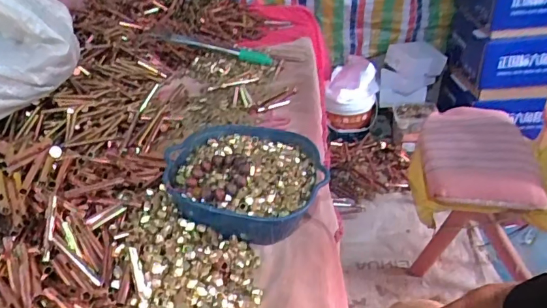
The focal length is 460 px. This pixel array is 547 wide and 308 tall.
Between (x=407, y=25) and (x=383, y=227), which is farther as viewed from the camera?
(x=407, y=25)

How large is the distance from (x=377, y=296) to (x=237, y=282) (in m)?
0.687

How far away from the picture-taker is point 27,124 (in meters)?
0.887

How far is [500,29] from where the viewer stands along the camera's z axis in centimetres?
154.0

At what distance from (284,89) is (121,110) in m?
0.390

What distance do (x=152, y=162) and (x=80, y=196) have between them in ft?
0.637

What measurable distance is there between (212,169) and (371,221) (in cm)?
87.4

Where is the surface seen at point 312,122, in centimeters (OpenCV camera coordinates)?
(9.1, -7.3, 106.7)

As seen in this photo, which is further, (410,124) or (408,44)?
(408,44)

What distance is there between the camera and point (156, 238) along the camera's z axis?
0.608 m

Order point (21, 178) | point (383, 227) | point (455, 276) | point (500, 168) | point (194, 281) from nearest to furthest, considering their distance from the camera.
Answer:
1. point (194, 281)
2. point (21, 178)
3. point (500, 168)
4. point (455, 276)
5. point (383, 227)

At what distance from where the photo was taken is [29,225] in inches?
23.68

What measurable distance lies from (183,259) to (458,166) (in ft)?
2.449

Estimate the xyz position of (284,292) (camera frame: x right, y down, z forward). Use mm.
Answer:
(15, 177, 588)

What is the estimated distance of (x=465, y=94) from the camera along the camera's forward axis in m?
1.787

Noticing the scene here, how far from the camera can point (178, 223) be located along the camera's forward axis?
63.1 centimetres

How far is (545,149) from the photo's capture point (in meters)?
1.106

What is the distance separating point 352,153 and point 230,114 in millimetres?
794

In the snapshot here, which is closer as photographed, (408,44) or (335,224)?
(335,224)

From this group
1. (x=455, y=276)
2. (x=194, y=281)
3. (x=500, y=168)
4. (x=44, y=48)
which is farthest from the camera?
(x=455, y=276)

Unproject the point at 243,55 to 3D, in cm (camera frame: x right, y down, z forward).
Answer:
(-8.2, -27.3, 127.3)

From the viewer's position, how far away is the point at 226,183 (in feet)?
2.044

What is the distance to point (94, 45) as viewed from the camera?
1.146 m
